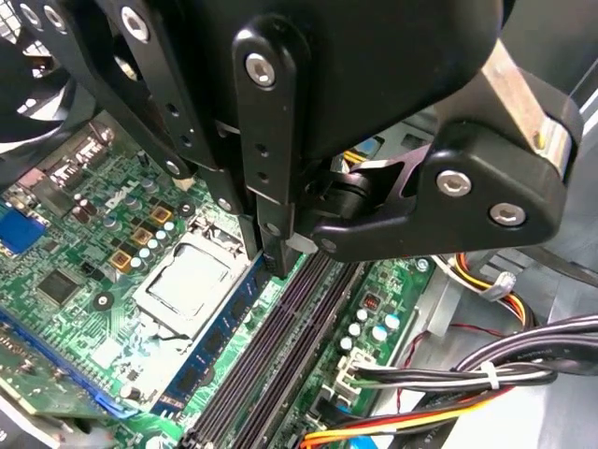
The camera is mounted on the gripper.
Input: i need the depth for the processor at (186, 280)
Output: 21.4 centimeters
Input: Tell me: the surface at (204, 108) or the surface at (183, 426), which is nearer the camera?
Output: the surface at (204, 108)
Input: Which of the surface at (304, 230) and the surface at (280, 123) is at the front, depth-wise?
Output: the surface at (280, 123)
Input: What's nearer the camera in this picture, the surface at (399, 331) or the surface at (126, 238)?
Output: the surface at (399, 331)
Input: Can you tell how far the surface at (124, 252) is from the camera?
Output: 22.8 centimeters
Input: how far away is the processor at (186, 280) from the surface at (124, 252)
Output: 4.8 centimeters
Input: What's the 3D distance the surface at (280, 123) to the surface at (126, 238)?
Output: 19.4 centimeters
